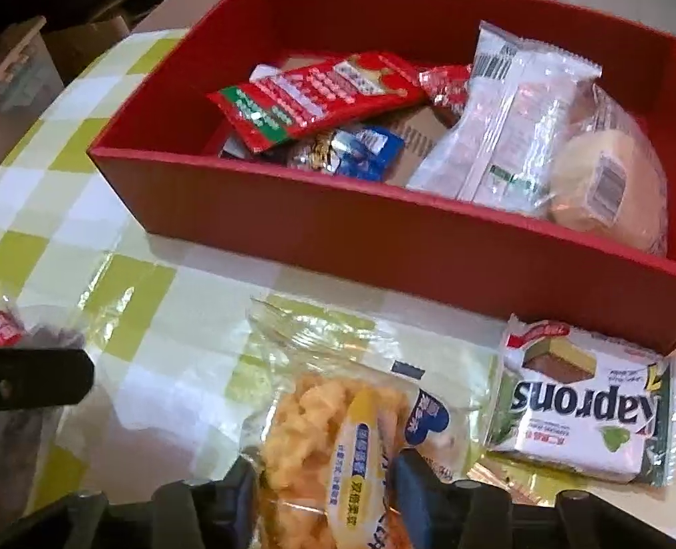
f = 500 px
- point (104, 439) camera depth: 21.5 cm
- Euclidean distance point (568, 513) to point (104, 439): 21.3 cm
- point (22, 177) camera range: 33.6 cm
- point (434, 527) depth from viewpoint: 8.8 cm
